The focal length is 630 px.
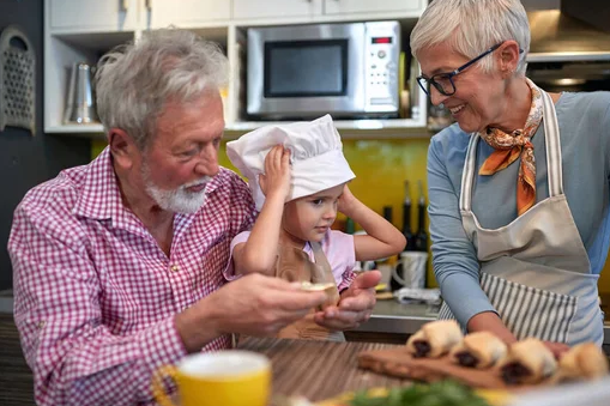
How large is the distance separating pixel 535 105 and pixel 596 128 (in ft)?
0.51

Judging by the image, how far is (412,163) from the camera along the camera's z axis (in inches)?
130

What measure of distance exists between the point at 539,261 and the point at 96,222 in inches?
42.7

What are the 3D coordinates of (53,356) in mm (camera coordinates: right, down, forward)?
(-476, 290, 1183)

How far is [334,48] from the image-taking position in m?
2.84

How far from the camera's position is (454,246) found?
1643 mm

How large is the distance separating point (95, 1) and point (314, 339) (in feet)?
7.69

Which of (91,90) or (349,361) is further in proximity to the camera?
(91,90)

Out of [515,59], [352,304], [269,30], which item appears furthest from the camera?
[269,30]

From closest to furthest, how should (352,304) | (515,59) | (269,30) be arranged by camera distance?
(352,304)
(515,59)
(269,30)

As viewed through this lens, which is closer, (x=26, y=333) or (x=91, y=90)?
(x=26, y=333)

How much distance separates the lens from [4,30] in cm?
280

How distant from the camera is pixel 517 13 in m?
1.56

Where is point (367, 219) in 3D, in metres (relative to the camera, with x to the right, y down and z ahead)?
(0.19, 0.05, 1.92)

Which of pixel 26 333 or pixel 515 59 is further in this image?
pixel 515 59

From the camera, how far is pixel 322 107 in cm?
284

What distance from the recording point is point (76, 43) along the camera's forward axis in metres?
3.33

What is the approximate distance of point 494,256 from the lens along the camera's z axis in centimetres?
164

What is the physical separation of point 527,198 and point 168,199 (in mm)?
879

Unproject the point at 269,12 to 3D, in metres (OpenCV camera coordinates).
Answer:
(-0.17, -0.88, 2.89)

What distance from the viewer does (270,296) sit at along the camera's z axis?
43.0 inches

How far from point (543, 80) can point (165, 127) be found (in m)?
1.94

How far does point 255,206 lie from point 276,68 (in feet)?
4.25
